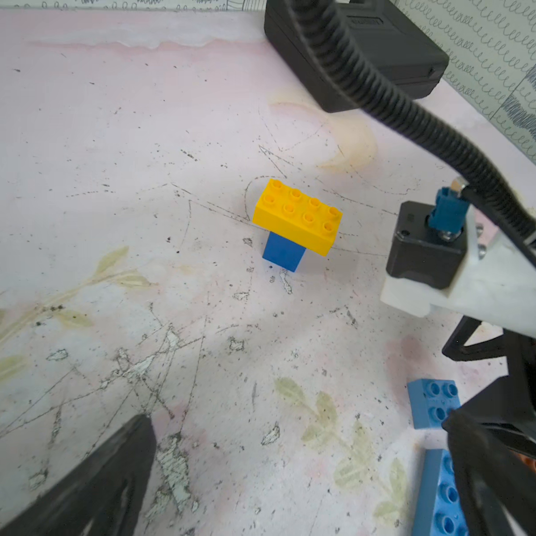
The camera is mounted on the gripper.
How far to the side of the end effector does the square blue brick near (433,395) lie? Give it in cm.
9.9 cm right to line up with the square blue brick near (433,395).
Tell me the along-axis distance from the gripper's tips to the square blue brick near (433,395). Give it in cm.
Estimated 9.6 cm.
